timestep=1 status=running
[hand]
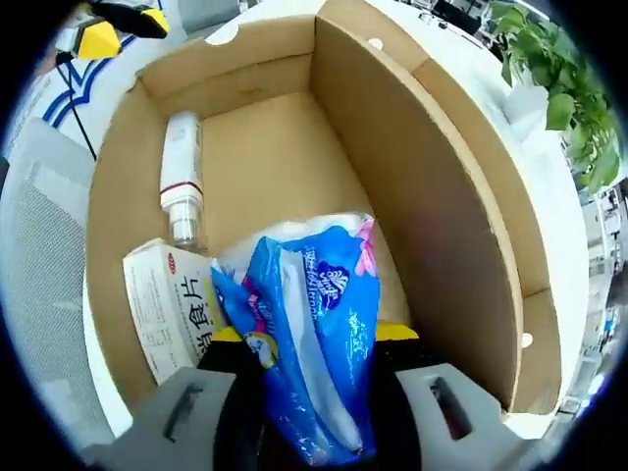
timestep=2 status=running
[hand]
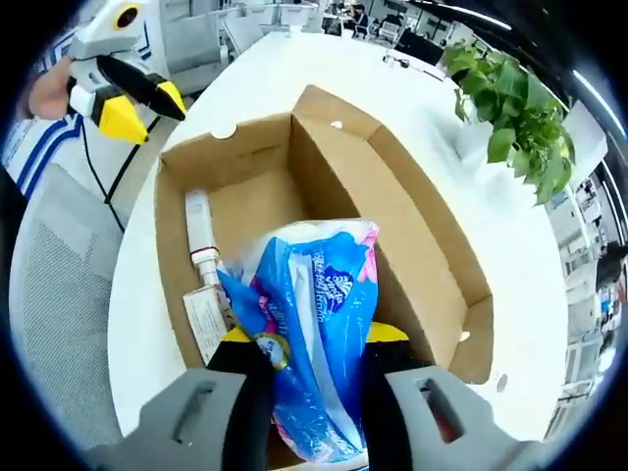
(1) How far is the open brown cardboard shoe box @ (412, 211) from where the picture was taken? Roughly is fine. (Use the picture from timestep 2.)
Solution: 23 centimetres
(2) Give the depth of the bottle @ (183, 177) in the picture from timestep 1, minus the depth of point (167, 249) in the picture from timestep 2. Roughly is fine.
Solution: -2 centimetres
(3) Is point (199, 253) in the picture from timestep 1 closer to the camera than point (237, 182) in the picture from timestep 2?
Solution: yes
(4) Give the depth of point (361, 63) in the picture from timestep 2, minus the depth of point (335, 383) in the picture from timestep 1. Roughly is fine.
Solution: 50 centimetres
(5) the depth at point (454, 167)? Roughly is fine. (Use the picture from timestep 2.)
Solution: 35 centimetres
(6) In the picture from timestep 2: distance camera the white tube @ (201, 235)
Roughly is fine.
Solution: 19 centimetres
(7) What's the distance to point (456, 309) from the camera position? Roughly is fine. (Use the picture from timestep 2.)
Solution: 17 centimetres
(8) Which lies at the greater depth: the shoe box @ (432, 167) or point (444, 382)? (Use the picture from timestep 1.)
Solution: the shoe box @ (432, 167)
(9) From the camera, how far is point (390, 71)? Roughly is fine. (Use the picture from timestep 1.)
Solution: 7 centimetres
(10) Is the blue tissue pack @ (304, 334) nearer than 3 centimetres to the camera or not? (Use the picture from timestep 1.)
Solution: no
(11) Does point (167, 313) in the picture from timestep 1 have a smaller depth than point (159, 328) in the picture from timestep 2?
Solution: yes
